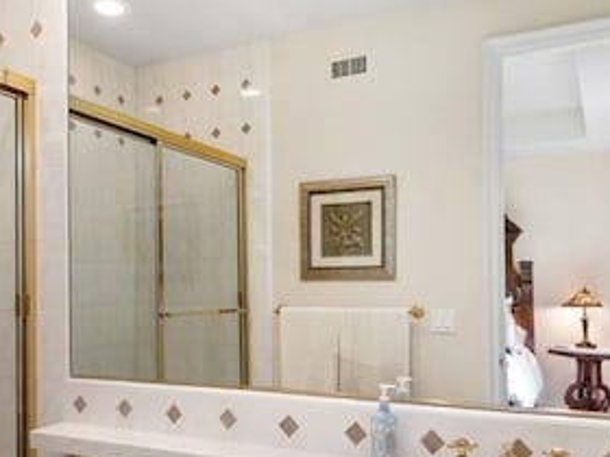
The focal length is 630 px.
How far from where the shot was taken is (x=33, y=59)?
2044mm

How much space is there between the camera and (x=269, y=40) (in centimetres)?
171

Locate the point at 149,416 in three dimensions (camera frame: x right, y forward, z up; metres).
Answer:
(-0.44, 1.73, -0.54)

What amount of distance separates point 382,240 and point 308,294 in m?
0.24

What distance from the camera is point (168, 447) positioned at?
1.56m

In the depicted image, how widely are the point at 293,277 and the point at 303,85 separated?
49 centimetres

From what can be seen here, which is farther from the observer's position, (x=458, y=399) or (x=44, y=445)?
(x=44, y=445)

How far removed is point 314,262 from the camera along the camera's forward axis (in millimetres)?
1607

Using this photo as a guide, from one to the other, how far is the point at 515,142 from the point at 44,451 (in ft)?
5.30

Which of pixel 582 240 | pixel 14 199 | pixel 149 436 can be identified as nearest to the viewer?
pixel 582 240

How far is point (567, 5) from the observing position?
1406mm

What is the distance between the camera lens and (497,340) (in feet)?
4.56

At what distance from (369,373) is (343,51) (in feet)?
2.63

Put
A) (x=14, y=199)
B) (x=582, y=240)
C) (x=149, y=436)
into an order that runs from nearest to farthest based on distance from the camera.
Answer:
(x=582, y=240) → (x=149, y=436) → (x=14, y=199)

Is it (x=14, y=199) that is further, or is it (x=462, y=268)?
(x=14, y=199)

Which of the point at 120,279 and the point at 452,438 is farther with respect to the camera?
the point at 120,279

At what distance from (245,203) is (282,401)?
0.54m

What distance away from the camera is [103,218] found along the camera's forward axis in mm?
1942

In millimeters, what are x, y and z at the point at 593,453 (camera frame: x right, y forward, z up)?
(585, 1255, -461)

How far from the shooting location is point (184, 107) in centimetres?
182

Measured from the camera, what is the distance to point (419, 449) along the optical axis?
1398 millimetres

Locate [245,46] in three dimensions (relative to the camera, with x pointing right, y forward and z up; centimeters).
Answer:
(-16, 175, 48)

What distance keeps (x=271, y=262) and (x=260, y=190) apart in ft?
0.64
